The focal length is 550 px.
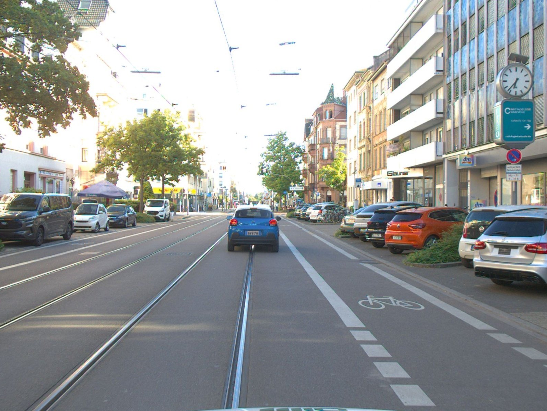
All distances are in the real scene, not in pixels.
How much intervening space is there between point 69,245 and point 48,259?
5.93m

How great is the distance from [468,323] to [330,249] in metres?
12.2

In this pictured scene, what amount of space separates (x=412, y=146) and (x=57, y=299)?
3835 cm

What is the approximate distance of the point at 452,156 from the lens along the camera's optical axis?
35546 mm

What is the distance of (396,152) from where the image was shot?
158 ft

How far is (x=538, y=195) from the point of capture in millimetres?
27677

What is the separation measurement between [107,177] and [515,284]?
50.3 meters

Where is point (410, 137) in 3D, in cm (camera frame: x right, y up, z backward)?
(1096, 518, -4395)

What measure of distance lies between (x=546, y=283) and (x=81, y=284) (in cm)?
905

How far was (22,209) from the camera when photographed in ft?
70.3

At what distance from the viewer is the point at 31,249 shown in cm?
1951

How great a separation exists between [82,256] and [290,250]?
660 cm

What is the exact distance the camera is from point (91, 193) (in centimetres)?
4953

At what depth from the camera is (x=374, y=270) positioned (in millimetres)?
13432

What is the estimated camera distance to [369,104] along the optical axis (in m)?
61.9

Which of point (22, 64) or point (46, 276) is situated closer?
point (46, 276)

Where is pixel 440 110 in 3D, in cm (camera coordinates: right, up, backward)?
(1136, 613, -3749)

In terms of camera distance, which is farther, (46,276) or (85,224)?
(85,224)

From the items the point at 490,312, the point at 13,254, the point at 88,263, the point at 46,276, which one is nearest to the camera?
the point at 490,312

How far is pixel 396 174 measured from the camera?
45656mm

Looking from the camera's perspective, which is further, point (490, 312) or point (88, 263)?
point (88, 263)

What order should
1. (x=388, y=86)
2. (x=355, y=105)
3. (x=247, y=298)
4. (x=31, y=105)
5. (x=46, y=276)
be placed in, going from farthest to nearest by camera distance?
(x=355, y=105) → (x=388, y=86) → (x=31, y=105) → (x=46, y=276) → (x=247, y=298)

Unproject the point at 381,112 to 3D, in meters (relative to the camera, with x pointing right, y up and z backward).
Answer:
(11.17, 9.14, -57.15)
